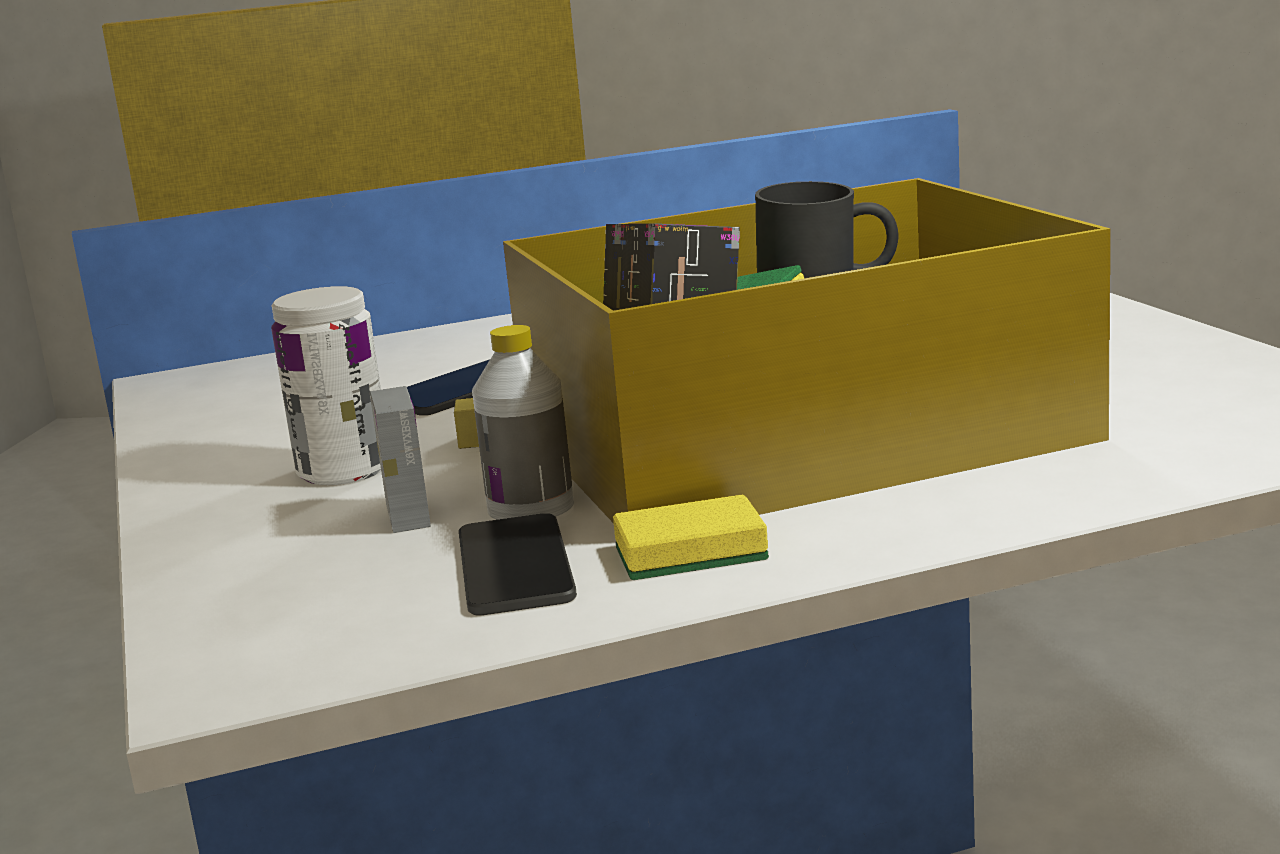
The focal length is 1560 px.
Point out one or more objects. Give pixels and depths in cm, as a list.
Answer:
- box (400, 459): 116.0 cm
- sponge (690, 537): 105.2 cm

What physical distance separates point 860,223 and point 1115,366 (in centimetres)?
26.5

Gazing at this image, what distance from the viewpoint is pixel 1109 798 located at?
232.9 centimetres

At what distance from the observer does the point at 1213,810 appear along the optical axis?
2.276 metres

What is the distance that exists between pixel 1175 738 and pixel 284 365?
1.746 metres

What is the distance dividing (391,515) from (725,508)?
0.259 metres

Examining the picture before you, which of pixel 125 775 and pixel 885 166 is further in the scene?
pixel 125 775

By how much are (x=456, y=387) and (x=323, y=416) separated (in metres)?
0.252

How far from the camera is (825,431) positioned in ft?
3.757

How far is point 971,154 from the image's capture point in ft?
13.348

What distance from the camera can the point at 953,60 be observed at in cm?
399.9

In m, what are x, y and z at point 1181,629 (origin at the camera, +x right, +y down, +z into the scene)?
(0.981, 0.367, 2.819)

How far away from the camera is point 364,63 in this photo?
294.0 centimetres

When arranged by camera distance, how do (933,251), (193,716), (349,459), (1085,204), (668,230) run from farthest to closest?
(1085,204), (933,251), (349,459), (668,230), (193,716)

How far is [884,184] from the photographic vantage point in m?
1.434

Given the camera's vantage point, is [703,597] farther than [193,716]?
Yes

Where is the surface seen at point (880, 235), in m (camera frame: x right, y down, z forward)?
(0.224, -0.178, 1.447)

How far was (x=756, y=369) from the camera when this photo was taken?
1.113 m
